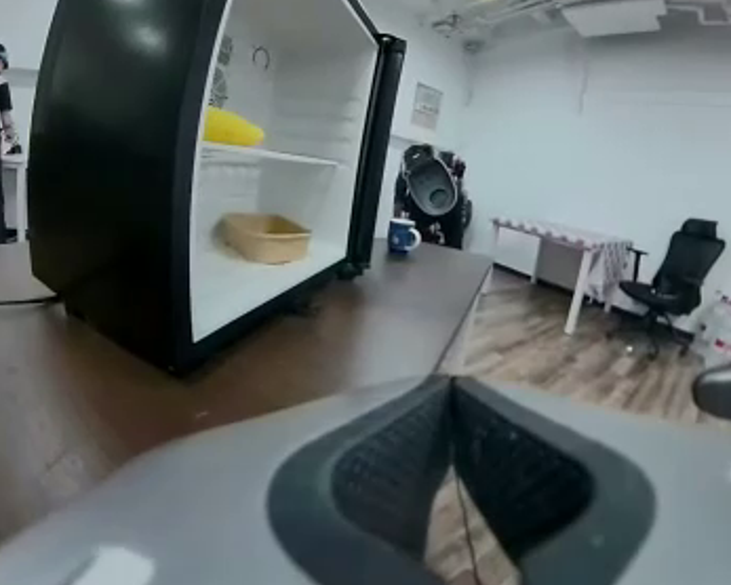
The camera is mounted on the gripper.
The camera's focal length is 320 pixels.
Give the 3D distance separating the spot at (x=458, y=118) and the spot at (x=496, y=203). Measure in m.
1.43

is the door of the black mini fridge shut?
no, it's open and you can see the shelves inside.

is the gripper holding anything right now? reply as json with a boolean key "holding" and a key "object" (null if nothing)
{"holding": false, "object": null}

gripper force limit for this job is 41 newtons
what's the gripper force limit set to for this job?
the gripper force limit is 41 newtons.

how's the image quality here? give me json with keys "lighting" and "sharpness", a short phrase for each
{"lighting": "bright indoor light", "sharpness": "a bit soft and blurry"}

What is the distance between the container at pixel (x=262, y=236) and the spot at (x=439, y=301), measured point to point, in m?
0.34

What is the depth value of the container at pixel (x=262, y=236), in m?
0.49

